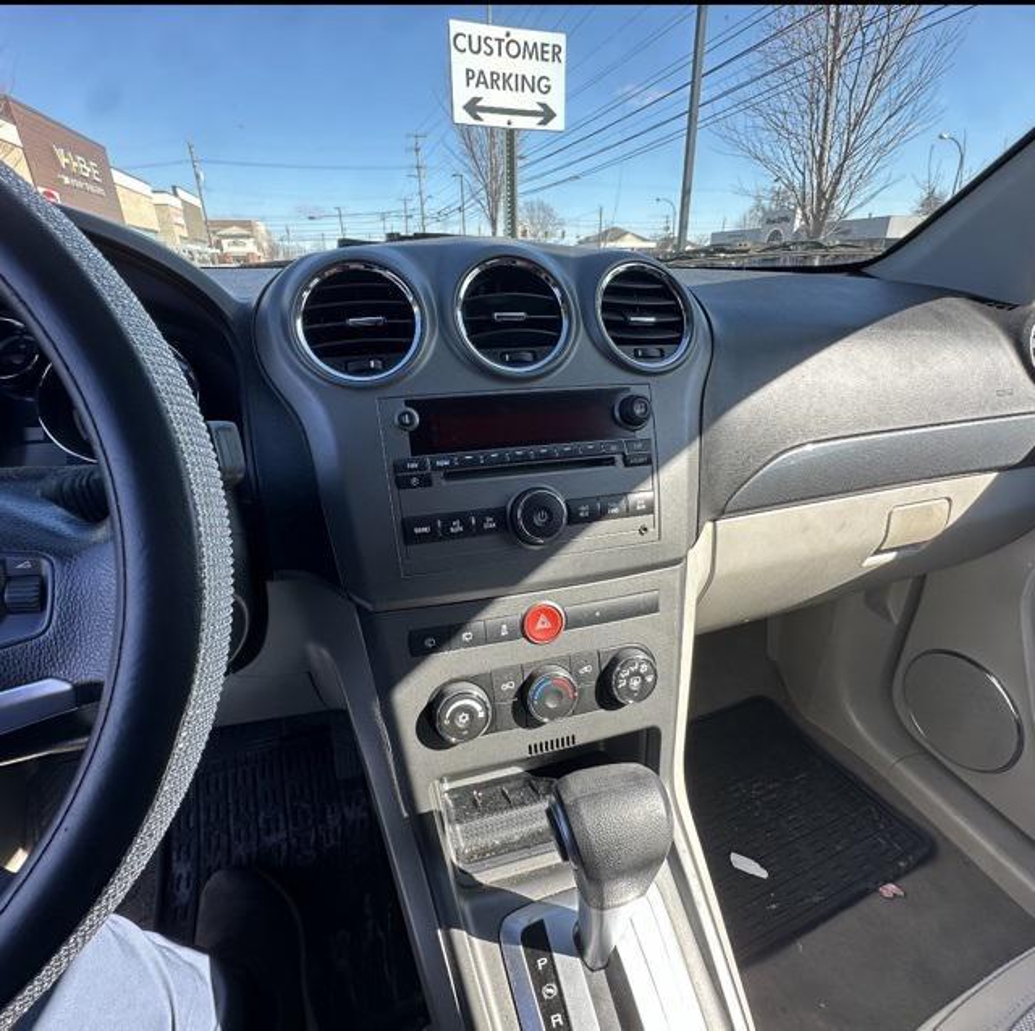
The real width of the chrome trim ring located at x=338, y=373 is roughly 9.2 centimeters.
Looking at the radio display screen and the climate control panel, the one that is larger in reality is the climate control panel.
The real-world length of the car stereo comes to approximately 19.7 centimeters.
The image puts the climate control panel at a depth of 69.9 centimeters.
